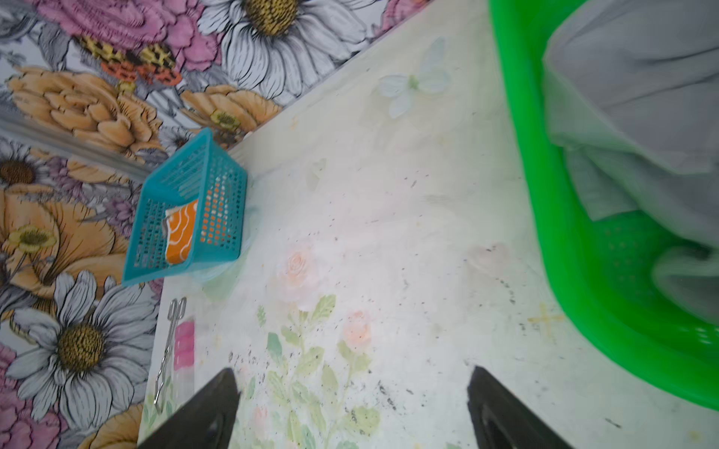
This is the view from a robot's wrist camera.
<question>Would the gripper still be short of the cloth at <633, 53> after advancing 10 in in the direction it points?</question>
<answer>no</answer>
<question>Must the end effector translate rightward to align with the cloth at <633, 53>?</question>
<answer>yes</answer>
